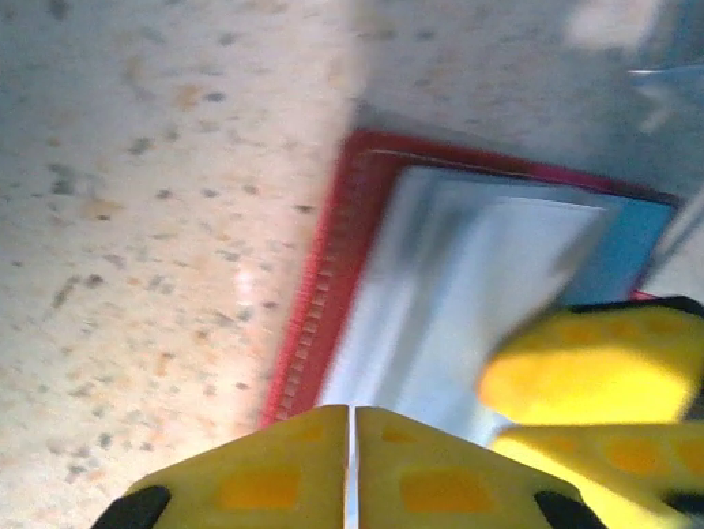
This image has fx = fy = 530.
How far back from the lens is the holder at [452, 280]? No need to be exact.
5 in
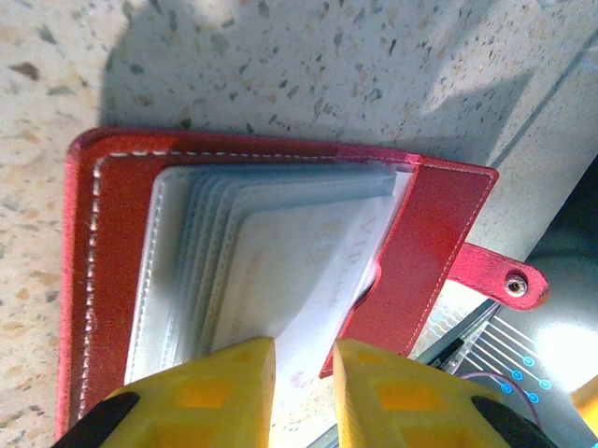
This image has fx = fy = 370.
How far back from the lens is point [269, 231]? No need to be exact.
3 in
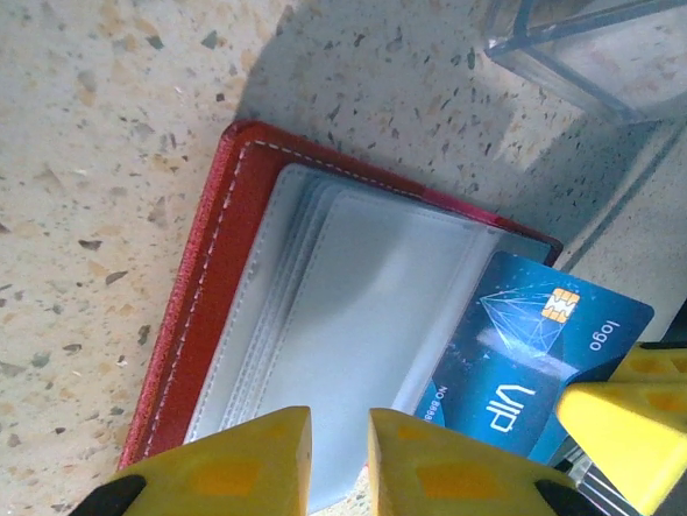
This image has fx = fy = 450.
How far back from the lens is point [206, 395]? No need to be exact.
4 in
